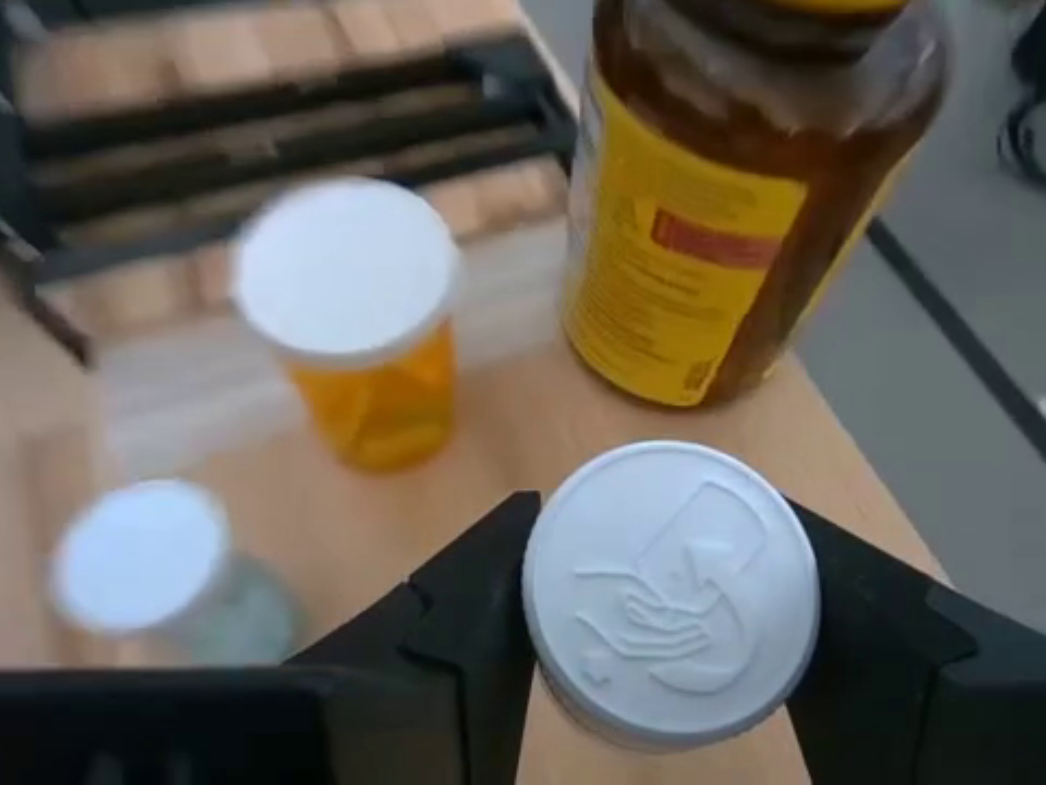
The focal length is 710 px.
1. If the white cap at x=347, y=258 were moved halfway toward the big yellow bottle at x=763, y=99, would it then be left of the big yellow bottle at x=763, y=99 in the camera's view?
yes
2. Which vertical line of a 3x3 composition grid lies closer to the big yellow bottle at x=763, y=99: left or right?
right
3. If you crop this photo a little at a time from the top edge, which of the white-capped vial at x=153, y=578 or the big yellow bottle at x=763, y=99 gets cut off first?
the big yellow bottle
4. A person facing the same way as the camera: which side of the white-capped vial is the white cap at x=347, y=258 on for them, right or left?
right
